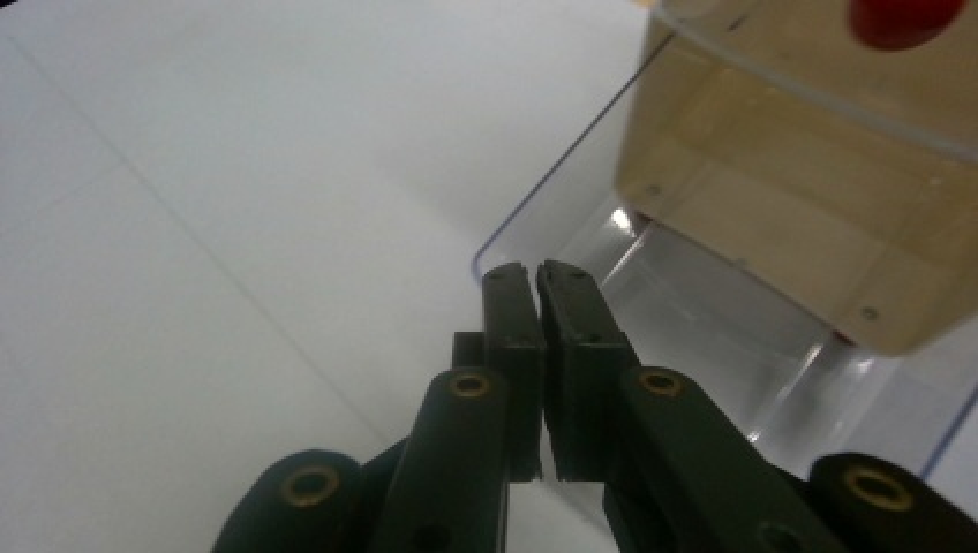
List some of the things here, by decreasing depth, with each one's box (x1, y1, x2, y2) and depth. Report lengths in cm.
beige box: [616, 0, 978, 355], 21.4 cm
clear plastic container: [475, 0, 978, 477], 21.0 cm

